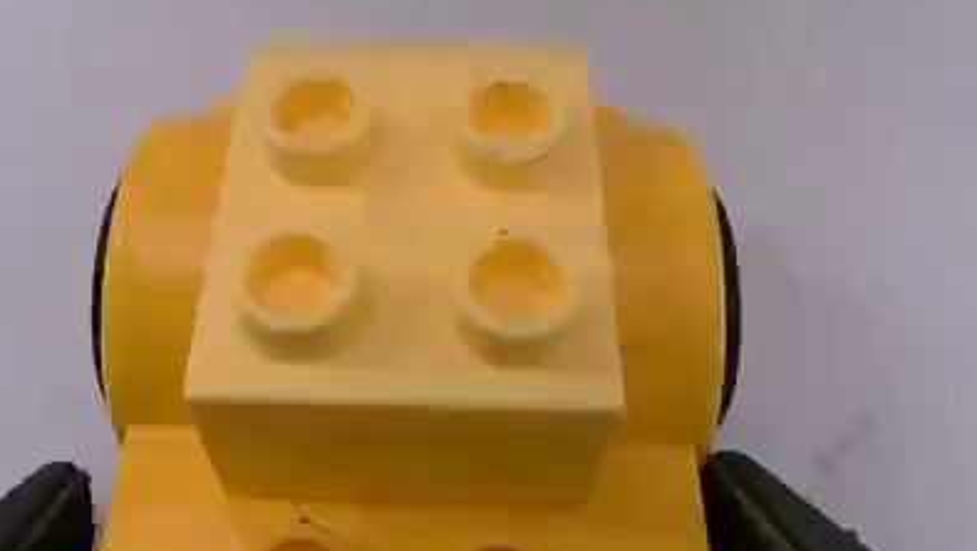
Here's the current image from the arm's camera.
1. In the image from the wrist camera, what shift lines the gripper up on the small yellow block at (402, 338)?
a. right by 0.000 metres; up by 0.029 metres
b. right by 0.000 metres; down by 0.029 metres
a. right by 0.000 metres; up by 0.029 metres
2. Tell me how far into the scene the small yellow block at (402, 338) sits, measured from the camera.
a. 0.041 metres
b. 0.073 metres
b. 0.073 metres
